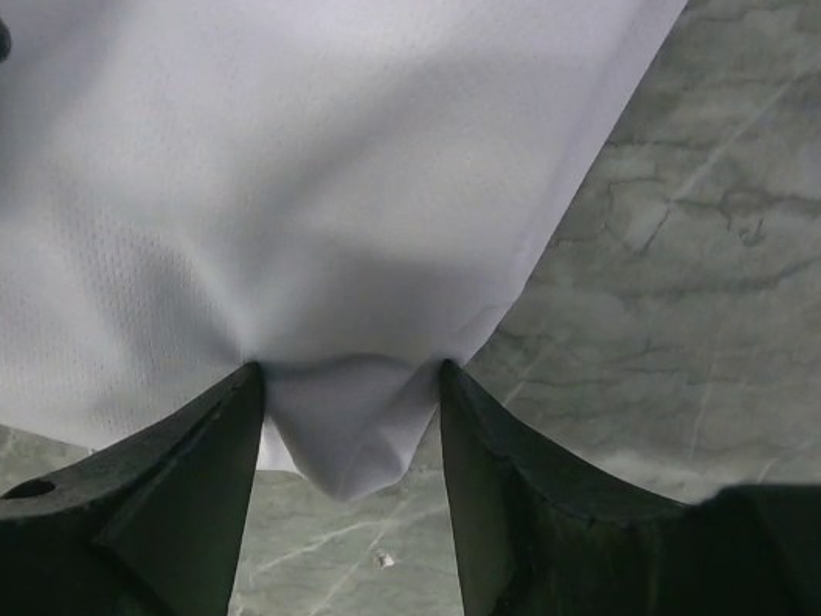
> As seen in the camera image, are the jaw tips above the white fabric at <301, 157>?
no
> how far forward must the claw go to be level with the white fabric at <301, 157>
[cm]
2.6 centimeters
